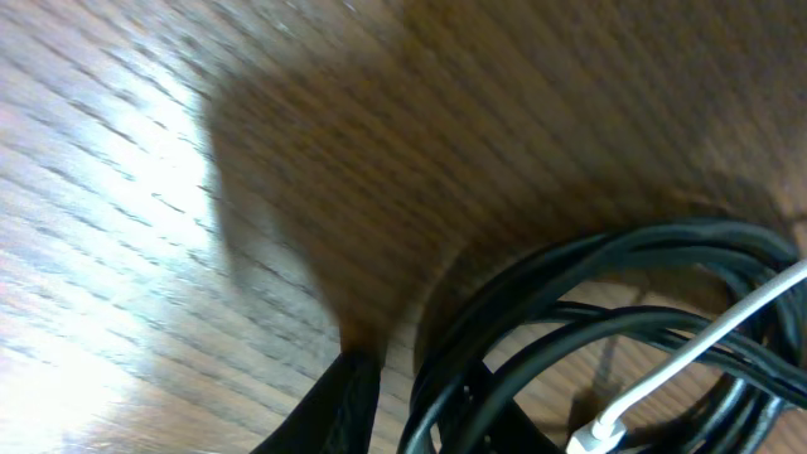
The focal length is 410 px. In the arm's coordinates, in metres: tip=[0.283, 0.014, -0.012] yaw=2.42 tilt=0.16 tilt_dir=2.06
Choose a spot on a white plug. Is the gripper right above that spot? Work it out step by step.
White plug: pixel (593, 433)
Going straight down, the gripper lands at: (402, 372)
Offset right in the picture ≈ 0.053 m
Offset up in the picture ≈ -0.028 m
Picture right, in the arm's axes = (cos(yaw), sin(yaw)) = (cos(2.42), sin(2.42)) = (-0.751, 0.661)
Picture up, in the arm's axes = (-sin(yaw), cos(yaw)) = (-0.661, -0.751)
Move = offset right · picture right + offset up · picture up = 0.053 · (-0.751, 0.661) + (-0.028) · (-0.661, -0.751) = (-0.021, 0.056) m
New position = tip + move = (0.283, 0.014) + (-0.021, 0.056) = (0.262, 0.070) m
Length of the move = √((-0.021)² + 0.056²) = 0.060 m
Lined up (within 0.02 m)? 0.060 ≥ 0.02, so no
